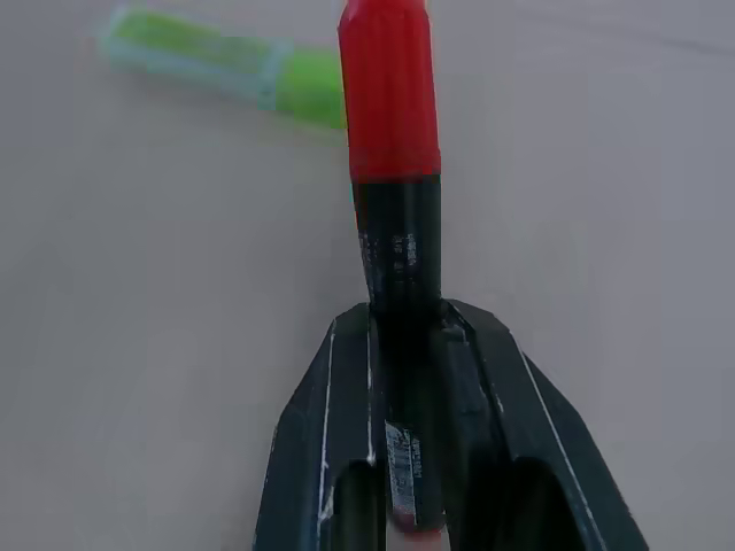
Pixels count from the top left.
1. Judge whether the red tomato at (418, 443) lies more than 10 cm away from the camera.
No red tomato in view.
2. Give the pixel coordinates of a marker.
(394, 171)
3. What's the distance to the surface at (497, 390) from the camera position? I need it in cm.
Approx. 6.3 cm.
4. Work out how far the surface at (458, 419) is from the surface at (363, 91). I need it in cm.
Approx. 5.2 cm.
